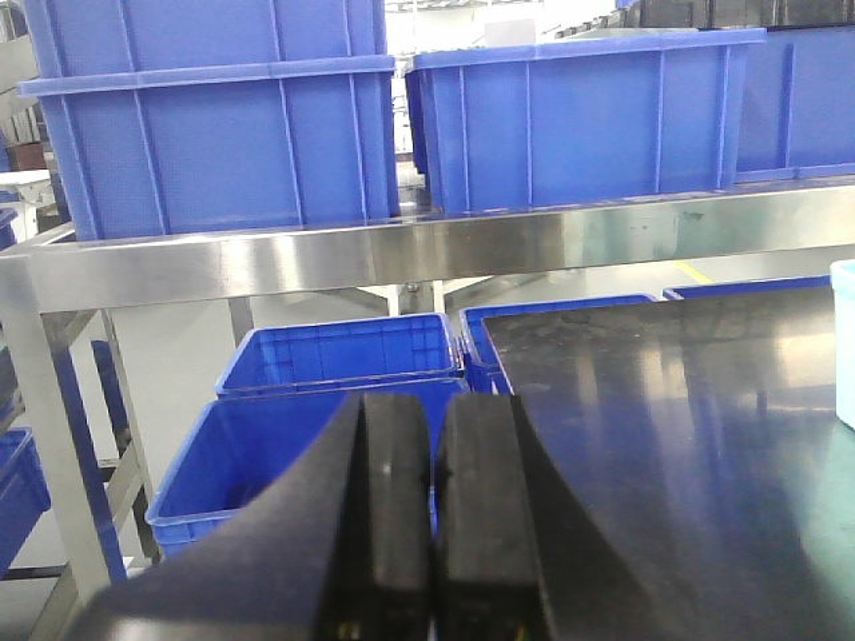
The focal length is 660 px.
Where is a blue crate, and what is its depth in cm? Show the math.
Location: (532, 126)
Edges: (426, 135), (740, 108)
Apparent size = √((740 − 426)² + (135 − 108)²) = 315 px
True size ≈ 32.2 cm
Depth = focal length × true size / apparent size = 660 × 32.2 / 315 = 67.5 cm
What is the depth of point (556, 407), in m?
0.470
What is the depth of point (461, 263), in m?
0.643
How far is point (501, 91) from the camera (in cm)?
66.2
